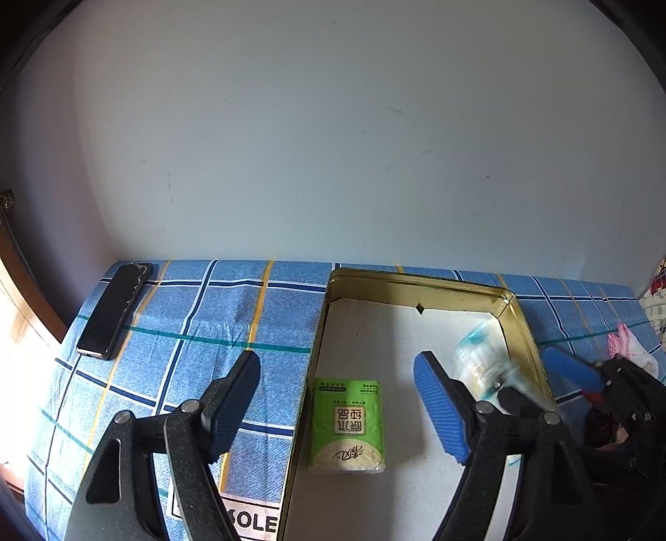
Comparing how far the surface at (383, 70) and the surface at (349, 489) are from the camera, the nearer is the surface at (349, 489).
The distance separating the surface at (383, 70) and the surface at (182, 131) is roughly 21 centimetres.
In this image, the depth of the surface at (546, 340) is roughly 23 centimetres.
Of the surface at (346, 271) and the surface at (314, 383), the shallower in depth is the surface at (314, 383).
